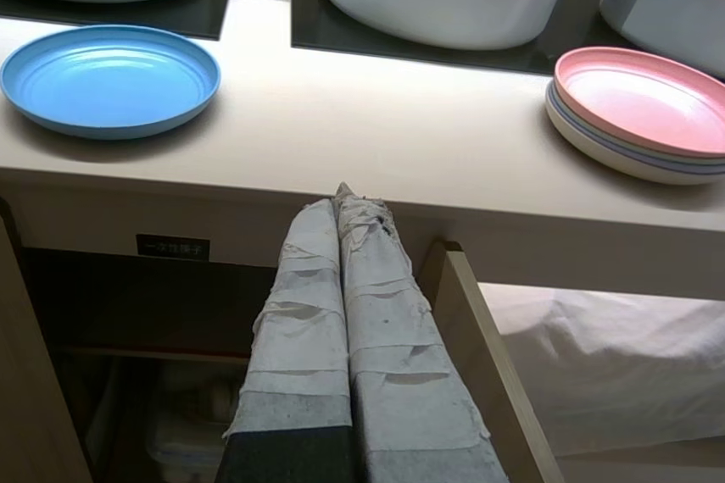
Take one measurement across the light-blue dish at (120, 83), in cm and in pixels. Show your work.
Real size: about 19.7 cm
Endpoints: (0, 83), (219, 83)
Size in pixels = 219 - 0 = 219 px
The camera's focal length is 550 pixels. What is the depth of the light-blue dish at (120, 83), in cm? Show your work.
Depth = focal length * real size / size in pixels = 550 * 19.7 / 219 = 49.5 cm
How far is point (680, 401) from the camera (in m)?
0.889
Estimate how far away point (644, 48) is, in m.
0.772
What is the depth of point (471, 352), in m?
0.452
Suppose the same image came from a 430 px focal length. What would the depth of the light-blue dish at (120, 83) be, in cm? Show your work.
Depth = focal length * real size / size in pixels = 430 * 19.7 / 219 = 38.7 cm
